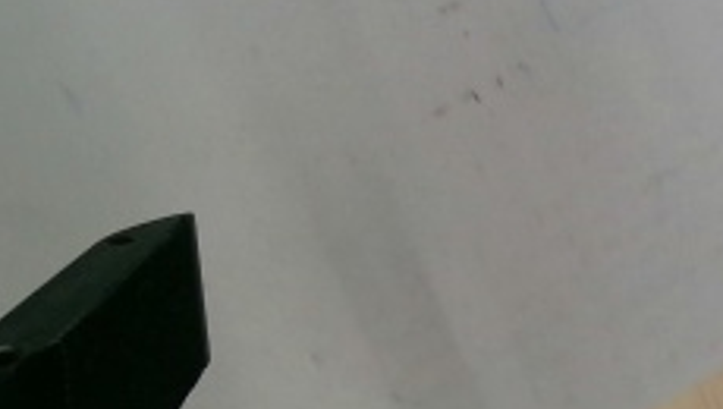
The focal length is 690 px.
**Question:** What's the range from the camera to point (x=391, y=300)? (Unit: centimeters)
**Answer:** 20.5 cm or so.

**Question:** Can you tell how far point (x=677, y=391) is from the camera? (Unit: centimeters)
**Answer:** I'd say 20.8 cm.

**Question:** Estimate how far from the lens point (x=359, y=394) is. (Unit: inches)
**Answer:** It's about 8.1 in away.

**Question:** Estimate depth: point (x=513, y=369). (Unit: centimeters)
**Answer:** Depth: 20.7 cm.

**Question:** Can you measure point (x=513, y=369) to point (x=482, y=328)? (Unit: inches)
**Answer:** That's roughly 0.6 in.

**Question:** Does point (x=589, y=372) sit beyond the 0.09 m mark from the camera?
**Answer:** Yes.

